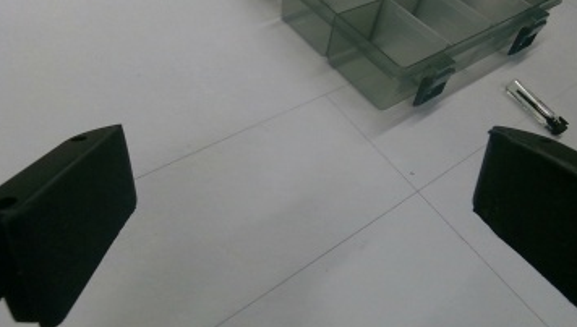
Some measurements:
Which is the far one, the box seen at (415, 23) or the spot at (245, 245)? The box seen at (415, 23).
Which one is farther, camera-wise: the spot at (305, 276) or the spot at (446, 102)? The spot at (446, 102).
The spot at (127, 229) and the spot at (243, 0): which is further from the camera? The spot at (243, 0).
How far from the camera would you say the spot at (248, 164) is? 21.4 centimeters.
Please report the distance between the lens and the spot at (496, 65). 29.5 centimeters.
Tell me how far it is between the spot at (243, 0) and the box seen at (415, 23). 15.0 centimeters.
